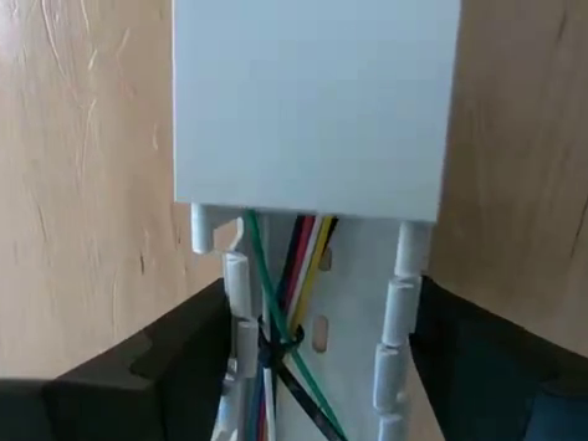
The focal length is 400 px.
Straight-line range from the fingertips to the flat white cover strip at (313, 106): 5.7cm.
